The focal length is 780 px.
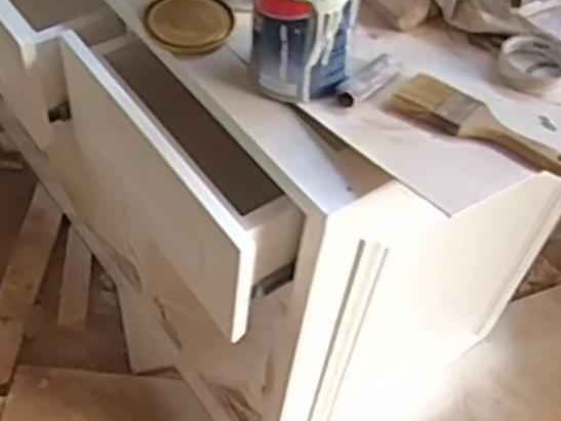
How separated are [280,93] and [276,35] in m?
0.066

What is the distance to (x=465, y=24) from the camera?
0.930 m

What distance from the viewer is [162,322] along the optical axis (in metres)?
1.488

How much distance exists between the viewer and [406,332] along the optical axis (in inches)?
61.43

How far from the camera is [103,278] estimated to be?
1693mm

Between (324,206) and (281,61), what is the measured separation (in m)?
0.160

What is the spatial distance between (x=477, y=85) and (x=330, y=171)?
8.84 inches

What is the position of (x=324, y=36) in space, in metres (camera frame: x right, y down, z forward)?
(0.044, -0.174, 0.769)

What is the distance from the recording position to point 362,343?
153.4cm

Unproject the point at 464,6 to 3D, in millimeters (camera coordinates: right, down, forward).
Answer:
(219, -244, 922)

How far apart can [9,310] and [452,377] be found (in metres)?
0.904

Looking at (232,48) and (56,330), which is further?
(56,330)

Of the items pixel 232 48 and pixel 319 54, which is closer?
pixel 319 54

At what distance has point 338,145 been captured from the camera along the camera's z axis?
2.614 ft

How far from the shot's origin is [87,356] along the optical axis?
1561 mm

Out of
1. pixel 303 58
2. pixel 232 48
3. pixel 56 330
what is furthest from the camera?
pixel 56 330

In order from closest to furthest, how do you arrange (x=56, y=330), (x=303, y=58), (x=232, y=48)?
1. (x=303, y=58)
2. (x=232, y=48)
3. (x=56, y=330)

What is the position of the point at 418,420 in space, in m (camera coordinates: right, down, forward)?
(0.265, 0.402, 1.514)

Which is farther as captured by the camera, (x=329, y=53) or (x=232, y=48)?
(x=232, y=48)

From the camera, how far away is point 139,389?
1.486 m

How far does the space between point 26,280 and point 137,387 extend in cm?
35.5

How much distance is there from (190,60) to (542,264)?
1.248m

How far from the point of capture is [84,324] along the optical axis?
5.195 feet
